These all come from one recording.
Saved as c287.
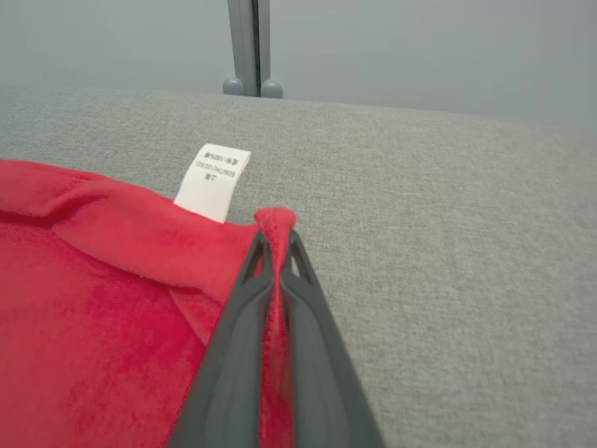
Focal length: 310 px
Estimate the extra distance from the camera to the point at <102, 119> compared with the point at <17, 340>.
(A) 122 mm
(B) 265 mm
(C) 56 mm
A
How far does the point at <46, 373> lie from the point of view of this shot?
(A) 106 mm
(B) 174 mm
A
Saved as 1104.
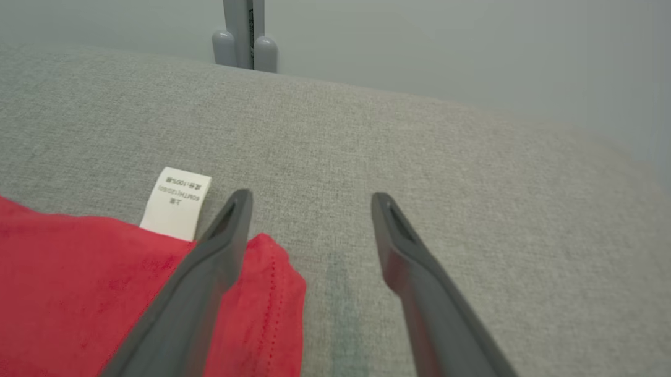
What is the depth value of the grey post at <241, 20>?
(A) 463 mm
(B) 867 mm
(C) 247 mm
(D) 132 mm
A
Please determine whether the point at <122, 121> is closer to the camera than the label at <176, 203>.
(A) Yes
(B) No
B
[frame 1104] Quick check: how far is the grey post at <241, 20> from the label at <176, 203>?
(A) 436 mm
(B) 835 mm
A
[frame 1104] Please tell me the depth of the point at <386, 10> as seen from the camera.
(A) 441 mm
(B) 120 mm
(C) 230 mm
A
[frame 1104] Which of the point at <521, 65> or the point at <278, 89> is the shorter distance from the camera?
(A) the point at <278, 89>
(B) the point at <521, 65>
A
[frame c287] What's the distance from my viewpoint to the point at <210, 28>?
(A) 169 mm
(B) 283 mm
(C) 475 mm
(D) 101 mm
C
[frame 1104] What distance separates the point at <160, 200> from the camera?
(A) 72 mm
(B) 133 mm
B
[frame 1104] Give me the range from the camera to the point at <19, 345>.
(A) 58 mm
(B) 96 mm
B
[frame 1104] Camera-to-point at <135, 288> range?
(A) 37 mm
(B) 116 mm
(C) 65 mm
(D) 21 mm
B
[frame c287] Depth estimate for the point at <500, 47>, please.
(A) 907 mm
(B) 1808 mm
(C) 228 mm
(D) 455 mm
D
